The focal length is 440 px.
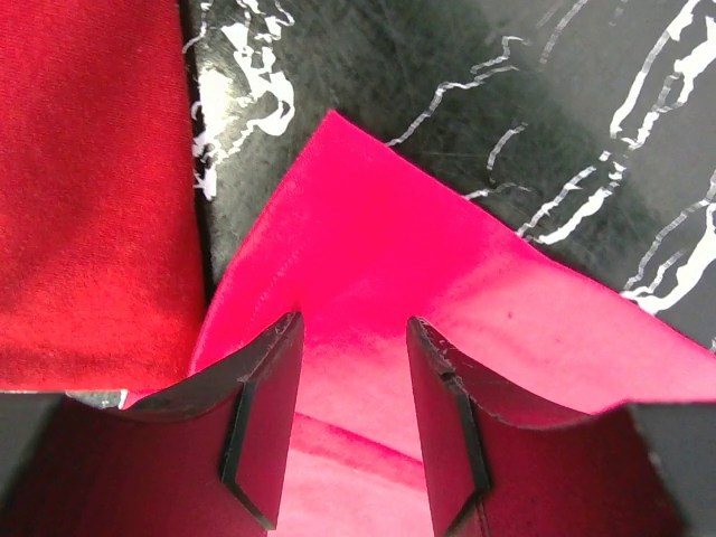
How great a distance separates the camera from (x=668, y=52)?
0.430 feet

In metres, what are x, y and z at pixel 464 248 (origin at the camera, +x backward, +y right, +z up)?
(-0.145, 0.035, 0.008)

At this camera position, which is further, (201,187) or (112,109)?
(201,187)

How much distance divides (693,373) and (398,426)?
0.121 m

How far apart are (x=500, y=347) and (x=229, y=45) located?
135 millimetres

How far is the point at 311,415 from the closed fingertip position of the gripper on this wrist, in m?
0.044

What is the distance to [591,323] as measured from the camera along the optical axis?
162 millimetres

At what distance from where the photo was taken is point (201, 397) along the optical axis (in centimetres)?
7.8

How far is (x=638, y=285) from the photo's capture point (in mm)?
162

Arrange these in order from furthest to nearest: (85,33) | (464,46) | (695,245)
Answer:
(695,245), (464,46), (85,33)

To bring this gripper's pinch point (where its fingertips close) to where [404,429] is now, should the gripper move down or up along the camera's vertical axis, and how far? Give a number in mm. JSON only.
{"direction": "down", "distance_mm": 43}

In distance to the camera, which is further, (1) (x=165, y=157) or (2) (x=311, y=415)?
(2) (x=311, y=415)

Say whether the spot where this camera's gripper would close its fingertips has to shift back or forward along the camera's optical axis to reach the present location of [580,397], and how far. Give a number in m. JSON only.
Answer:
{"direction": "forward", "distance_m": 0.025}

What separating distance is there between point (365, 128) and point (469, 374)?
8.0 centimetres

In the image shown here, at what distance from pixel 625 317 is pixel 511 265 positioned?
0.054 metres

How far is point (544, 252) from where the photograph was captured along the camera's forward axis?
154mm

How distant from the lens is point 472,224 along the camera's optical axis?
142 millimetres

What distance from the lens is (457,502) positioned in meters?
0.080

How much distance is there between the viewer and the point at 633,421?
0.034m

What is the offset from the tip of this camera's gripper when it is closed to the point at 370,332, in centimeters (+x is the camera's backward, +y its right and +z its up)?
(-0.6, 0.6, -0.2)

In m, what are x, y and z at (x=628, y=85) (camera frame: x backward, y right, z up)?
(-0.134, 0.083, 0.058)

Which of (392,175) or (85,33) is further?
(392,175)

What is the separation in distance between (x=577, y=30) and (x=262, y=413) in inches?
5.37

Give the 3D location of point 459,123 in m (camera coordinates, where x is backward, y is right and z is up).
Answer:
(-0.135, 0.031, 0.046)

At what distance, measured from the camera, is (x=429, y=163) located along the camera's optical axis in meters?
0.139

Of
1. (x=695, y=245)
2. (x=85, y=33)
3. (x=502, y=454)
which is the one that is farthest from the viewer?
(x=695, y=245)

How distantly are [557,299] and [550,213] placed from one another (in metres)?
0.032
